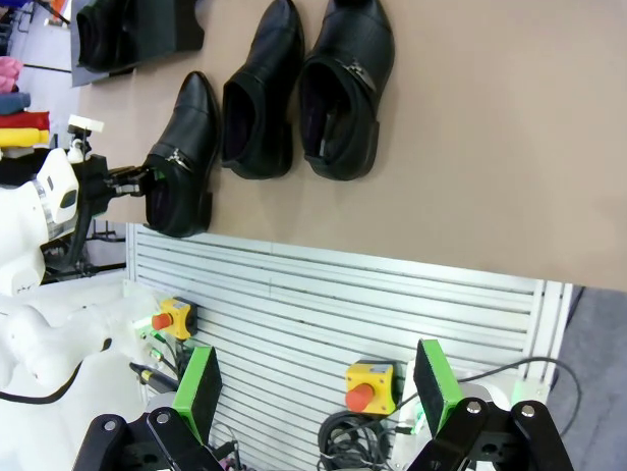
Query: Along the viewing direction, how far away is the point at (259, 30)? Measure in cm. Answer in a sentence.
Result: From where the picture was taken, the point at (259, 30) is about 48.5 cm away.
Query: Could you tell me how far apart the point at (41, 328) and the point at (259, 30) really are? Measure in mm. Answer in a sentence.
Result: Measured in 3D, the distance from the point at (41, 328) to the point at (259, 30) is 726 mm.
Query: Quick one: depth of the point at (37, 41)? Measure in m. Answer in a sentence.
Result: The point at (37, 41) lies at roughly 3.273 m from the camera.
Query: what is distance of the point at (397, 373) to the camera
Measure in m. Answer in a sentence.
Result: Looking through the camera, the point at (397, 373) is about 0.595 m away.
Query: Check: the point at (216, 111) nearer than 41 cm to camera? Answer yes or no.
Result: no
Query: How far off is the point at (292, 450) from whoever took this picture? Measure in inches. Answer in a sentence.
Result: The point at (292, 450) is at a depth of 29.3 in.
